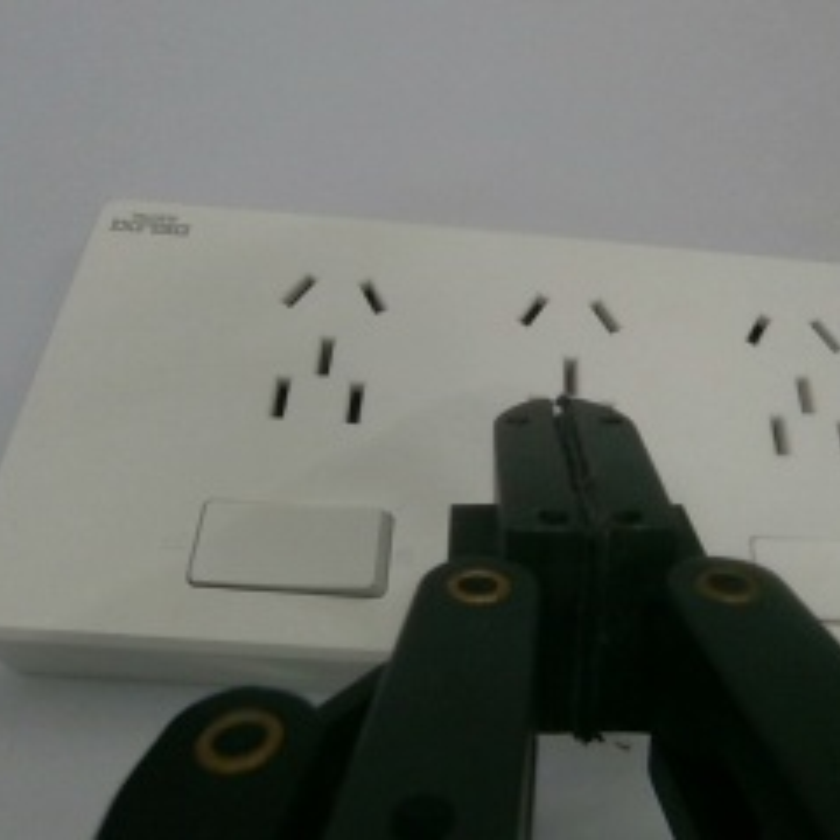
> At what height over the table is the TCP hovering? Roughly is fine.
4 centimeters
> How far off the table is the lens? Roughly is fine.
14 centimeters
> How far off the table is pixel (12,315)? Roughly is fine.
0 centimeters
